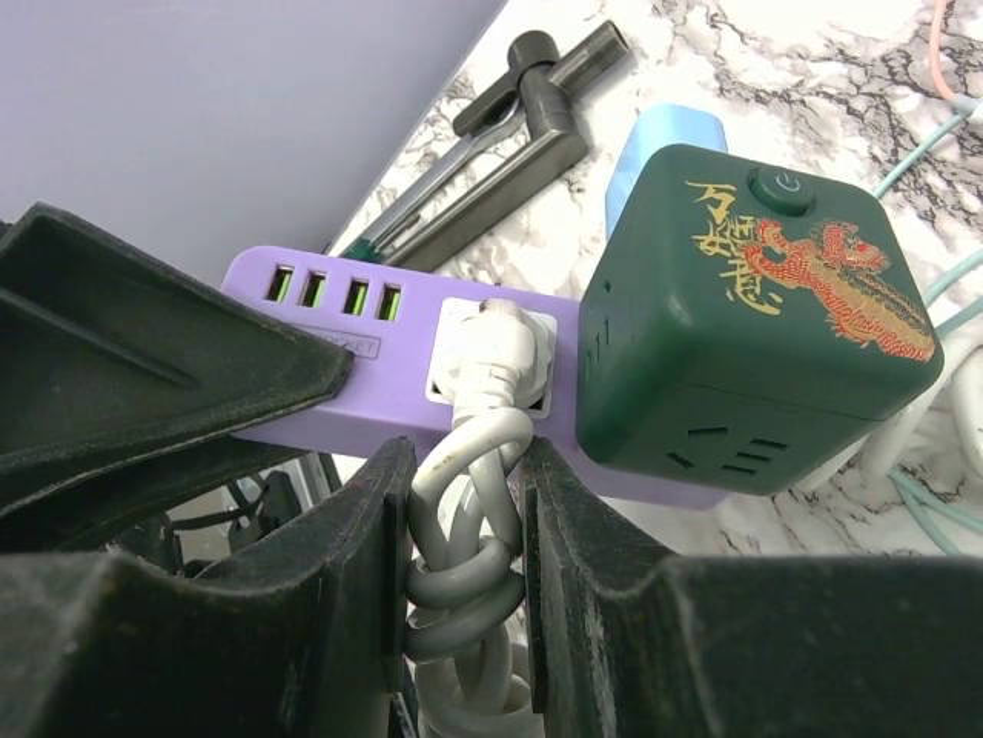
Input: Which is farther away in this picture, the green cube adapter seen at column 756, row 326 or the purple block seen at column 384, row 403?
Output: I'd go with the purple block.
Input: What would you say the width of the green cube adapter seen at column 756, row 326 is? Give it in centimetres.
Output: About 7.9 cm, judging by the image.
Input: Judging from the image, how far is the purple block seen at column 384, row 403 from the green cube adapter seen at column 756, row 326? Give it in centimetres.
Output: ~9.1 cm
